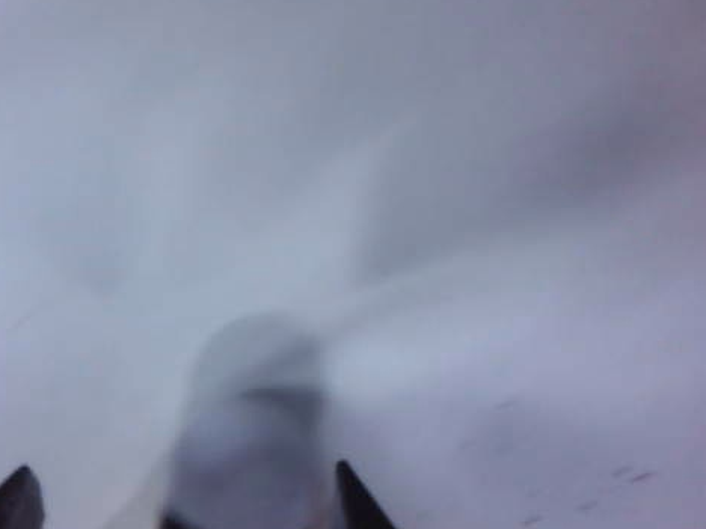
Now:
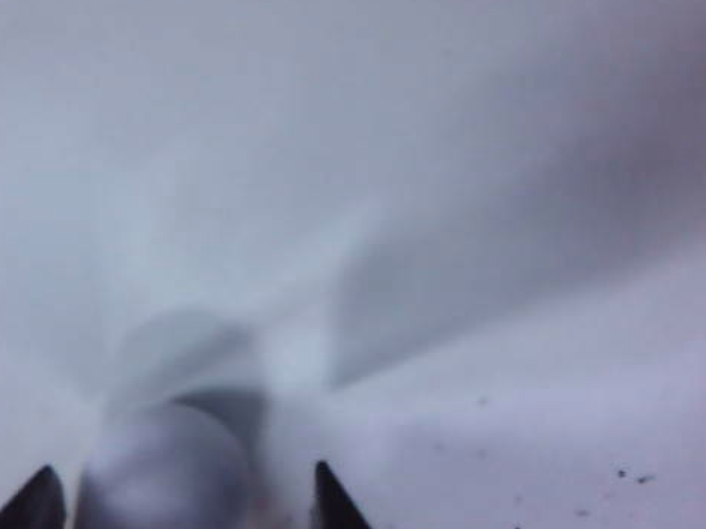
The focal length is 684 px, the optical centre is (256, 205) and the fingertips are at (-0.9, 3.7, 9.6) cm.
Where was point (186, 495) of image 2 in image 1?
[251, 477]
